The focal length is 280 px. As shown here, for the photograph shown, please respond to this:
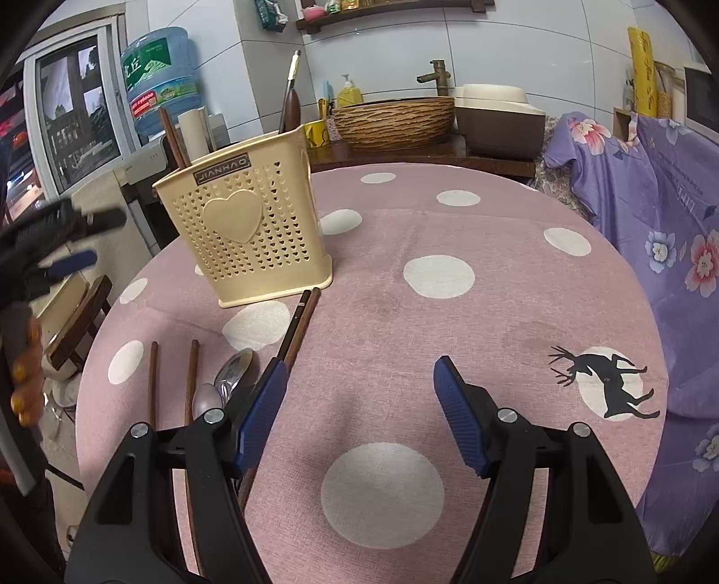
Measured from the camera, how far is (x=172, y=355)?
0.235m

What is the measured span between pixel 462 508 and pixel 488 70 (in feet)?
3.851

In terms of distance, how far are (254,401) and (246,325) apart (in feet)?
0.605

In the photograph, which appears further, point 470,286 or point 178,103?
point 178,103

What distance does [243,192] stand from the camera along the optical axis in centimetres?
20.2

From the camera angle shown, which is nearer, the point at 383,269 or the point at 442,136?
the point at 383,269

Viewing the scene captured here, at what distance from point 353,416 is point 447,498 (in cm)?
8.1

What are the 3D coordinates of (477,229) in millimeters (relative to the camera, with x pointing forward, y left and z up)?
(316, -144, 75)

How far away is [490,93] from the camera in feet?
1.427

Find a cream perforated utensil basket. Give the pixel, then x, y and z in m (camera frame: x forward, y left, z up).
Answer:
(252, 234), at (0.229, 0.096, 0.049)

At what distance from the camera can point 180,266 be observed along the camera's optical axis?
0.387 m

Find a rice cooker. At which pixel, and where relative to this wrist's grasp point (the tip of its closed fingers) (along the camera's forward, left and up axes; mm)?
(499, 119), offset (335, -303, 409)

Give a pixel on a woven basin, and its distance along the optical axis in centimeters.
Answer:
(396, 119), 60.3 centimeters

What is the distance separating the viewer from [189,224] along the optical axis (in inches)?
8.33

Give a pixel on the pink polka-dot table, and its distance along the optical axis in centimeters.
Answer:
[450,315], 22.1 centimeters

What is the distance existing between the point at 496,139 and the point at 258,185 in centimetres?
56.1

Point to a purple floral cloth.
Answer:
(665, 225)

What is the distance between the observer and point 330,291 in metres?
0.271

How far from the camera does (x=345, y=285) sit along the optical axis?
0.899ft

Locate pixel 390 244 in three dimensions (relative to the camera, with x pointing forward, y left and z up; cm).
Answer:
(31.8, -3.5, 5.3)

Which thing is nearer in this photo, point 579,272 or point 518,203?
point 579,272

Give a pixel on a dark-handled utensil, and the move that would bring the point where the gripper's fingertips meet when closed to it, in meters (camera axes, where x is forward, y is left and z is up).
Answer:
(290, 99), offset (0.077, 0.066, 0.213)

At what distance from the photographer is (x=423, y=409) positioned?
0.163 meters
